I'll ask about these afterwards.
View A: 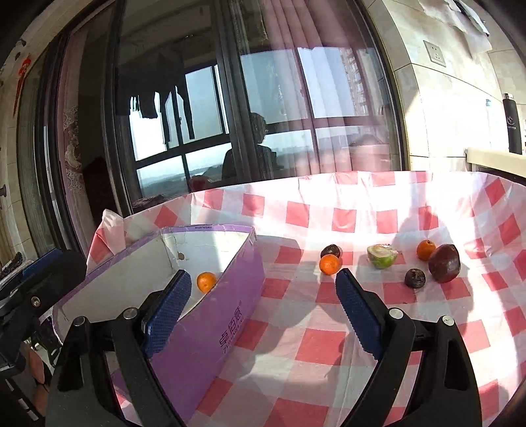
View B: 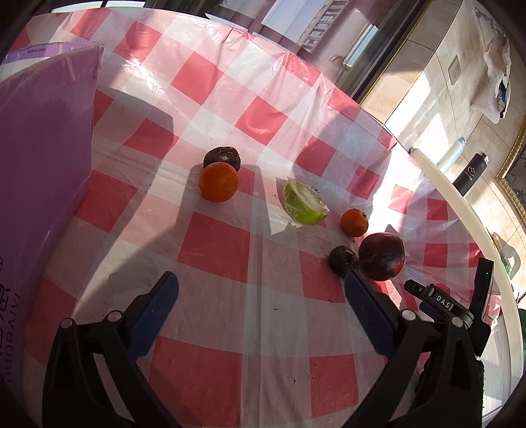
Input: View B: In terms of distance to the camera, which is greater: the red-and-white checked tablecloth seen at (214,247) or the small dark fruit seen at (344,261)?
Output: That would be the small dark fruit.
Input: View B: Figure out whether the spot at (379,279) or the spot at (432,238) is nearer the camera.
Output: The spot at (379,279), it seems.
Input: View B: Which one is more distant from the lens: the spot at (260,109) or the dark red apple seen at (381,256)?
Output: The spot at (260,109) is deeper.
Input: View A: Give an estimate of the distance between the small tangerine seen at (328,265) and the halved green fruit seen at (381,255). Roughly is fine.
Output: I'd say 4 in.
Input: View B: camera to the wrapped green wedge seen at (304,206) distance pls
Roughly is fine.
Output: The depth is 8 in.
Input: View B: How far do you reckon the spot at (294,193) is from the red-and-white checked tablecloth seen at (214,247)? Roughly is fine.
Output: approx 4 in
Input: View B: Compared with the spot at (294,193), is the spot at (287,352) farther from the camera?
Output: No
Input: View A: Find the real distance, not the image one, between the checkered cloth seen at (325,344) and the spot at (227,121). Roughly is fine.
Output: The distance is about 23 in.
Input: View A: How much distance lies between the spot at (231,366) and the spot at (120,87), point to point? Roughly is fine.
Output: Close to 38 in.
